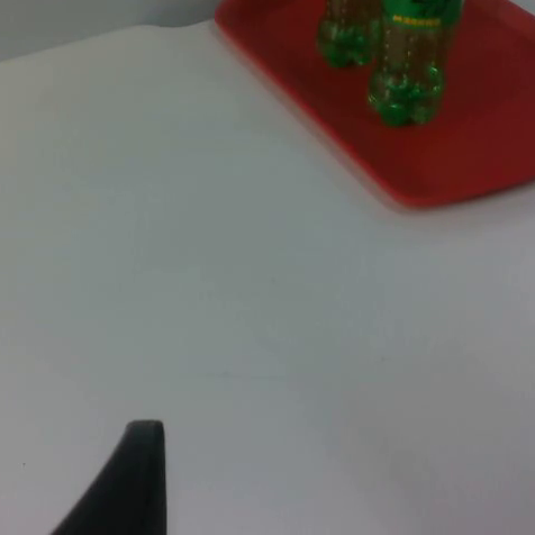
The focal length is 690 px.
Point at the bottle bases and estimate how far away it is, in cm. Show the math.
Pixel: (406, 63)
Opposite edges: (377, 53), (445, 63)
Span in pixels = √((445 − 377)² + (63 − 53)²) = 69 px
Actual span ≈ 5.4 cm
Depth = focal length × actual span / span in pixels = 690 × 5.4 / 69 = 54.0 cm
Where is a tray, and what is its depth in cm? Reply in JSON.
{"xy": [482, 120], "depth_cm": 58.8}
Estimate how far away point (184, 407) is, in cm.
44.0
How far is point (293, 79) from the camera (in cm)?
65.2
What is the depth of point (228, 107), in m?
0.638
